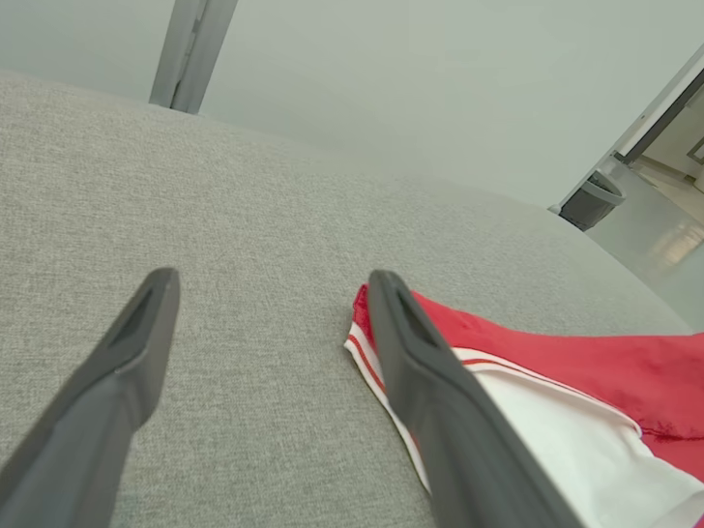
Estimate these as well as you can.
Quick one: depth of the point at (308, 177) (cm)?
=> 38.1
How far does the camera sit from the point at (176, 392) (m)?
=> 0.180
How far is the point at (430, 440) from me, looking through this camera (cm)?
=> 8.0
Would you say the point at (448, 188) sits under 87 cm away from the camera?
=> yes
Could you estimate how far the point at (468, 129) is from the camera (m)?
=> 0.950
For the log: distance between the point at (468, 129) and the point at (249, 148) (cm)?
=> 66.6
